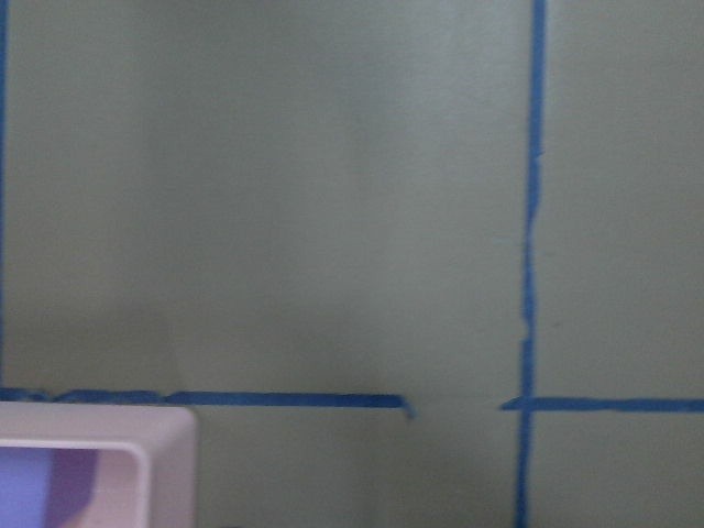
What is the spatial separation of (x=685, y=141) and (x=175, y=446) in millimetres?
412

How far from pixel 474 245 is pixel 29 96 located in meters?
0.356

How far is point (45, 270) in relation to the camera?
1.263ft

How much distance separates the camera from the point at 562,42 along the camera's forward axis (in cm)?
37.3

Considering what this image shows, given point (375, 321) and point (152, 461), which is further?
point (375, 321)

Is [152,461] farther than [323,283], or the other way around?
[323,283]

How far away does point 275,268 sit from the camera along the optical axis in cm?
37.9

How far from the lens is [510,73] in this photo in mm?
374

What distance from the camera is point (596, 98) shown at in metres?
0.372

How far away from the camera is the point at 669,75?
1.214 ft

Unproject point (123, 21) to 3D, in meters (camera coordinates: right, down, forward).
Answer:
(-0.174, -0.183, 0.385)

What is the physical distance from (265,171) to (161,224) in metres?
0.089

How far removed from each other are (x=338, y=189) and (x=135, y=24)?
0.199m

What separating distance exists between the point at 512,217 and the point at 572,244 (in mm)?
48

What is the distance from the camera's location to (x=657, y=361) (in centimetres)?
36.8

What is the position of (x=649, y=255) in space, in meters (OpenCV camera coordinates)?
(0.215, -0.005, 0.369)

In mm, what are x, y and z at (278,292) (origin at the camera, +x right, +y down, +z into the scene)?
(-56, 22, 379)

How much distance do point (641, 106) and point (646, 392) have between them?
20.8 cm

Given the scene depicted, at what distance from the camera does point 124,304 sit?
0.383 meters

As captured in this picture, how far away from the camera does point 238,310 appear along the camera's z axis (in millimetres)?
380
